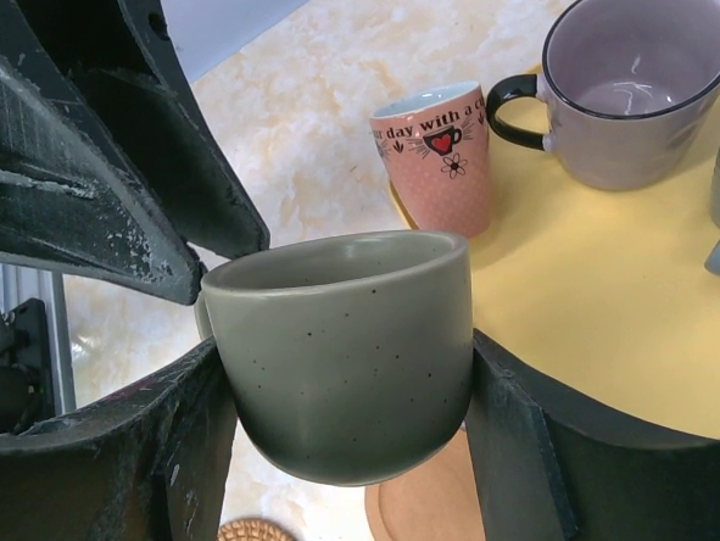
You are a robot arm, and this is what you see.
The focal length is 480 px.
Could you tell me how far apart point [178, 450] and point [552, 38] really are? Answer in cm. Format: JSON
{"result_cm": 27.2}

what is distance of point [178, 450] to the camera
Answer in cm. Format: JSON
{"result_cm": 8.5}

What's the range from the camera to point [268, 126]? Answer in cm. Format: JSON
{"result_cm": 44.4}

